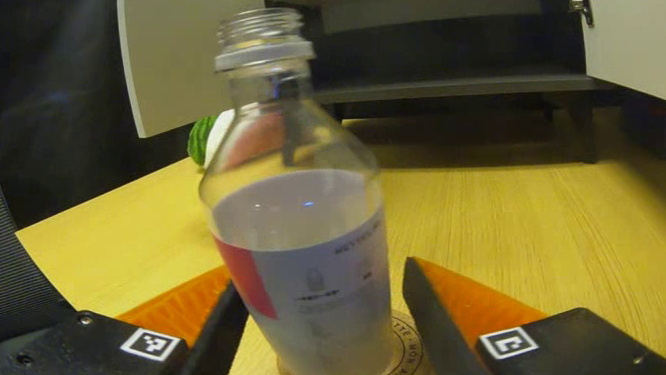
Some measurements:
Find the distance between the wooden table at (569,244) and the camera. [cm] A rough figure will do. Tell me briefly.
21cm, roughly.
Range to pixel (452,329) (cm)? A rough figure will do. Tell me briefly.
Close to 9cm.
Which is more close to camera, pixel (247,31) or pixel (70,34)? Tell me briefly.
I'd say pixel (247,31).
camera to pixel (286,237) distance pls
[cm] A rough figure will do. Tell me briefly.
Looks like 9cm.
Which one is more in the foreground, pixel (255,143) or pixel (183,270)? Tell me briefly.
It's pixel (255,143).
